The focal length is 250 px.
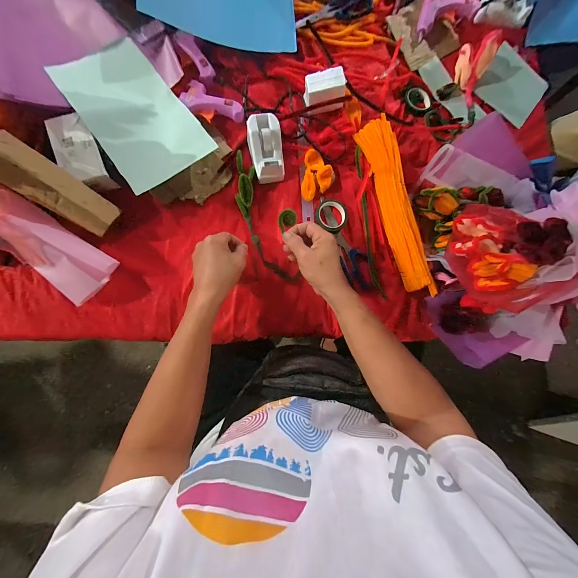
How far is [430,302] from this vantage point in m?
0.455

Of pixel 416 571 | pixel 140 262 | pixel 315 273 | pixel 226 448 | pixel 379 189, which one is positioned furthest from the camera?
pixel 379 189

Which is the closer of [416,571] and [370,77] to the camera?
[416,571]

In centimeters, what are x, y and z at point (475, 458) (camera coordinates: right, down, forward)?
(18.1, 16.4, 24.6)

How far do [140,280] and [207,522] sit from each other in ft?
1.123

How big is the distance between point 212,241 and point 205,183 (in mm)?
140

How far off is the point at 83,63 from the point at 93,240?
11.81 inches

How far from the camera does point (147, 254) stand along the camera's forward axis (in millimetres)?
410

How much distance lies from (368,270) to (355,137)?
24.0cm

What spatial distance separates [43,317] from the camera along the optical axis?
408 mm

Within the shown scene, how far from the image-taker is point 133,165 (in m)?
0.392

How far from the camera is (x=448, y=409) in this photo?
0.309 metres

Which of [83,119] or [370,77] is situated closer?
[83,119]

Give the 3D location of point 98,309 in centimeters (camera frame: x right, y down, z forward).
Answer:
(-30.9, 3.3, 41.4)

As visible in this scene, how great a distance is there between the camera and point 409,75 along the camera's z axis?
0.495 m

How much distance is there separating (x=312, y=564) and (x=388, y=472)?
0.323ft

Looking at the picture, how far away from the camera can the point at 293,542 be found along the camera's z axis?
0.179 meters

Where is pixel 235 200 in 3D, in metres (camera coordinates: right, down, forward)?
(-0.093, -0.153, 0.440)

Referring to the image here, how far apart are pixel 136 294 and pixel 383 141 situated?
1.581 feet

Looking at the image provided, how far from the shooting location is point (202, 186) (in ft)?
1.423

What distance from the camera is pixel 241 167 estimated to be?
0.441 meters

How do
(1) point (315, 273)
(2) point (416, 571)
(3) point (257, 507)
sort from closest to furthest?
(2) point (416, 571), (3) point (257, 507), (1) point (315, 273)
